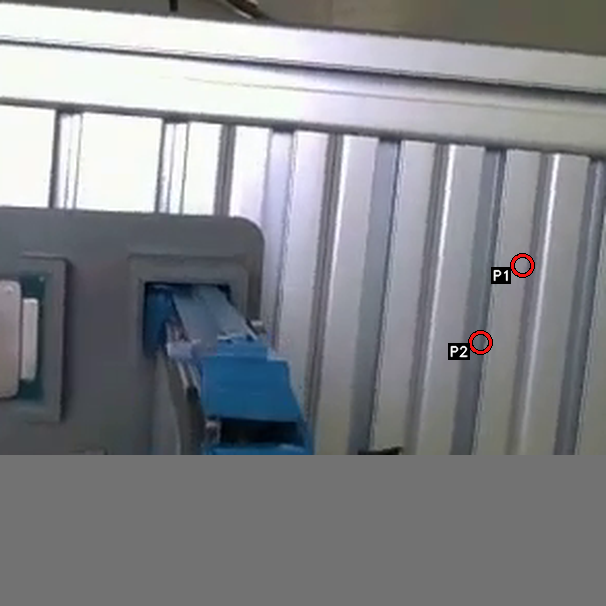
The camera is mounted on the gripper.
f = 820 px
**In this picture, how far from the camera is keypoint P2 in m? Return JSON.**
{"result_m": 0.325}

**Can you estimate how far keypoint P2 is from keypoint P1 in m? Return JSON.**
{"result_m": 0.033}

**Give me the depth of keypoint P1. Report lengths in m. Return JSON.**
{"result_m": 0.325}

